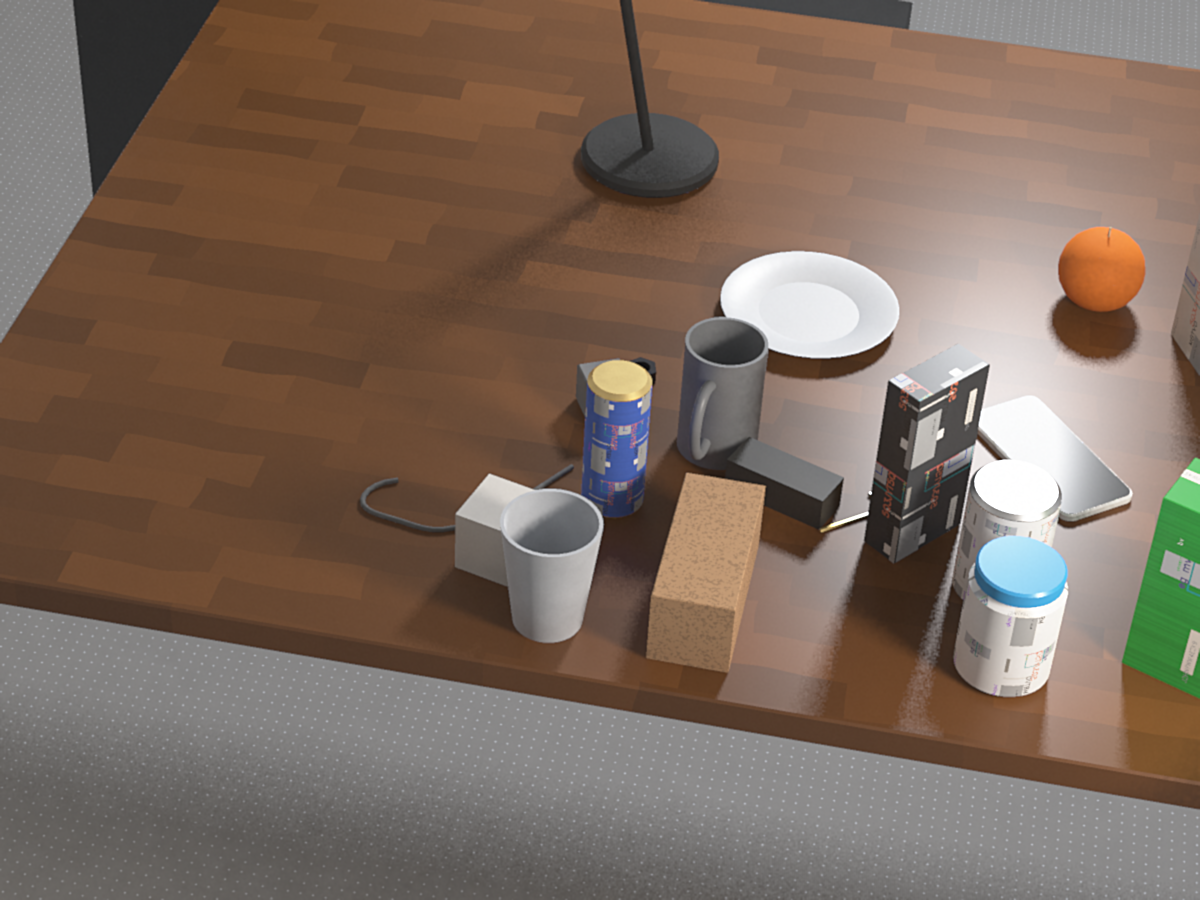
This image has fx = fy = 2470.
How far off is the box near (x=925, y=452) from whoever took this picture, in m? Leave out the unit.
2.00
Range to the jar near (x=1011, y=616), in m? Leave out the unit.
1.88
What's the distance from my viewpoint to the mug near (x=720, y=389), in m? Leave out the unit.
2.09
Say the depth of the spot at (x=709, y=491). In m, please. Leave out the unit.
2.02
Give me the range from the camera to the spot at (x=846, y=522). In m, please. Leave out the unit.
2.09
